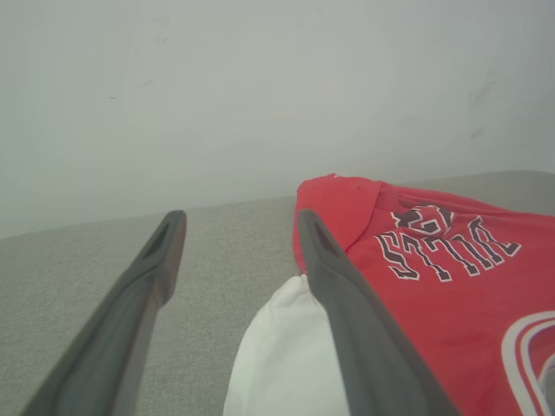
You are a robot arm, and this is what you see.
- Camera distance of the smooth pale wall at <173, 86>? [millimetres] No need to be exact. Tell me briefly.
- Around 518 mm.
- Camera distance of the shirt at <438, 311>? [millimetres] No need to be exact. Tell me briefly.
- Around 264 mm.
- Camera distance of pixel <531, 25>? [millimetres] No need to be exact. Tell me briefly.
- Around 662 mm.
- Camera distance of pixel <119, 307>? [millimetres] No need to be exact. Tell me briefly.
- Around 63 mm.
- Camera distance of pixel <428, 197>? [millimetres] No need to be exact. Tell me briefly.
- Around 395 mm.
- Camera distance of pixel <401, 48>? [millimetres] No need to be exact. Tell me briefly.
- Around 605 mm.
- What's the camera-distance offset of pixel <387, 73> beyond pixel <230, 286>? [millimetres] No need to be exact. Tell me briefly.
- 334 mm behind.
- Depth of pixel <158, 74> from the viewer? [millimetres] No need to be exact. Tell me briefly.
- Maybe 502 mm.
